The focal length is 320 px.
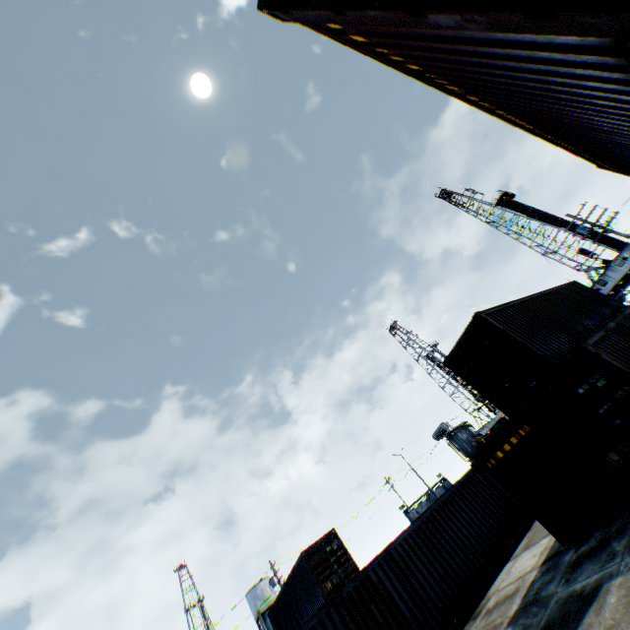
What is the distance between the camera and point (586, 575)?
6711 millimetres

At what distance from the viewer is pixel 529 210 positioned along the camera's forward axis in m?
46.2

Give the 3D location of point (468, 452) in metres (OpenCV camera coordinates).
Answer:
(13.70, 12.29, 28.19)

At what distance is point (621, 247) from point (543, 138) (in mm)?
46694

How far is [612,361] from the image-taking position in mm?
7609

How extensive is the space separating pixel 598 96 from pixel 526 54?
1.09 metres

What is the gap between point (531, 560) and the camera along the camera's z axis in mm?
10188

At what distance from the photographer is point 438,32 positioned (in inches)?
84.6

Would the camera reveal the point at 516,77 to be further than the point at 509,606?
No

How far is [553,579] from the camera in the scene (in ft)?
25.6

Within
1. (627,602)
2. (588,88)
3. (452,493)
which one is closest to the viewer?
(588,88)

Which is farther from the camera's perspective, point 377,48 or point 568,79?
point 377,48

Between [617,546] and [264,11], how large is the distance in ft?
35.6

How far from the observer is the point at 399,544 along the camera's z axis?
1182 centimetres

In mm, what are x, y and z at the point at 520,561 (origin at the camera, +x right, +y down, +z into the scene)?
(7162, 8605, 10992)

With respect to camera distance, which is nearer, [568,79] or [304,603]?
[568,79]

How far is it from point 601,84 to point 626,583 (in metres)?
7.79

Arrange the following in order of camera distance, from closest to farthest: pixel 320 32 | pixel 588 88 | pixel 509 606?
pixel 588 88 → pixel 320 32 → pixel 509 606

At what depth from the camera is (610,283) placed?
120 ft

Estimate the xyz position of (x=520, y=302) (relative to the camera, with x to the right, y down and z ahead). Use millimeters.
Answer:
(8872, -532, 13617)

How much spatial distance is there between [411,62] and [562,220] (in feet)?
181

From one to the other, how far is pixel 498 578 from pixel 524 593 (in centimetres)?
364

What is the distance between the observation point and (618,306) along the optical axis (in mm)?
16875
